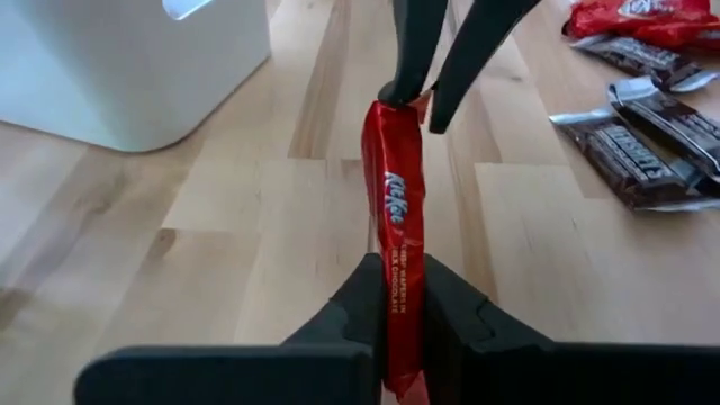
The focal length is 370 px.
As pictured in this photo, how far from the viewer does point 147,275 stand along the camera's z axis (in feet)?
0.436

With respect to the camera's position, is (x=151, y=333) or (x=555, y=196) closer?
(x=151, y=333)

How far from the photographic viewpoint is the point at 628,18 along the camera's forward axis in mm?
225

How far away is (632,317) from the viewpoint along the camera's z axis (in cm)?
11.7

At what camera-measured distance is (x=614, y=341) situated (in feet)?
0.370

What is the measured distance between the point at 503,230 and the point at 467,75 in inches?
3.22

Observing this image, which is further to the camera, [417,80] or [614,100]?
[614,100]

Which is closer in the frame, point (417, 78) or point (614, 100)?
point (417, 78)

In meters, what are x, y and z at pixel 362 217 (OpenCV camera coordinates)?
(0.000, 0.005, 0.148)

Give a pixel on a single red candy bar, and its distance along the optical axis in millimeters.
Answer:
[396,214], 85 millimeters

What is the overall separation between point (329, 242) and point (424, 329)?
0.207 feet

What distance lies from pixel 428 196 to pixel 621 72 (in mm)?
159

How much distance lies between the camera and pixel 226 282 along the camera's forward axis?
0.130 metres

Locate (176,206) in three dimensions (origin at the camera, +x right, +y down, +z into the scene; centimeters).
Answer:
(-8.0, 0.0, 15.5)

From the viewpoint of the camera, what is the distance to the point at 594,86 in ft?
0.677

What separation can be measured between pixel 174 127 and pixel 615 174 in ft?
0.659

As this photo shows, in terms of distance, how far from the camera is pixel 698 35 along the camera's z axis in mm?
209

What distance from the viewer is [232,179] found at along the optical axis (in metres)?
0.165
